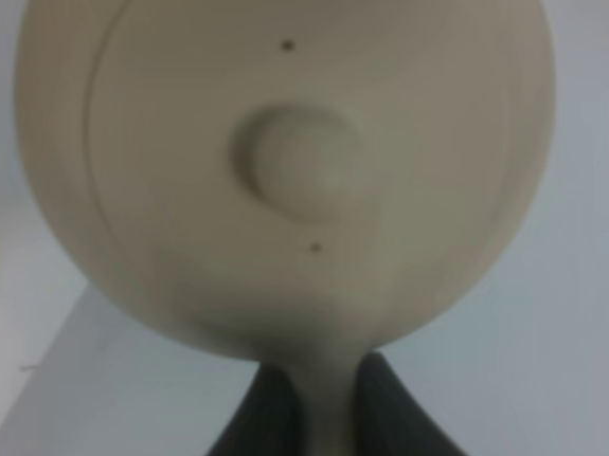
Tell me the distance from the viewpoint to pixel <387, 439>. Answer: 8.7cm
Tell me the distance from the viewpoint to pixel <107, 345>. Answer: 30.2cm
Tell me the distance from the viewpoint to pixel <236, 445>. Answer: 8.7cm
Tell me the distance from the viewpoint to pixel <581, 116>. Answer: 26.3cm
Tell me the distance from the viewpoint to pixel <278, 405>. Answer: 9.6cm
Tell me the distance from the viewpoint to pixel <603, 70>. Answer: 25.7cm
